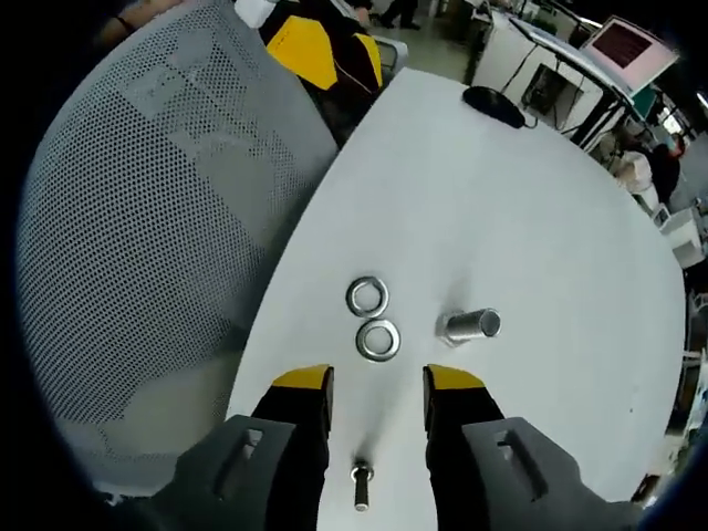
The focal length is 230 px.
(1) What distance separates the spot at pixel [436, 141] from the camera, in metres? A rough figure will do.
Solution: That's 0.26 m.
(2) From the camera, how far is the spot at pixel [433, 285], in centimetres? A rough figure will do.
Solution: Estimated at 20 cm.
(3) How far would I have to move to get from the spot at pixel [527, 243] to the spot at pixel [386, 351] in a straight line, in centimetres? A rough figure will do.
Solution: About 19 cm, straight-line.
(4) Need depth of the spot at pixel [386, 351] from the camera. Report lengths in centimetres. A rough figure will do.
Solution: I'd estimate 19 cm.
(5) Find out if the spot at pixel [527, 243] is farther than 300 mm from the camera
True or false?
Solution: false
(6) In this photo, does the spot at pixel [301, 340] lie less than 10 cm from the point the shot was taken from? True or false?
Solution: false
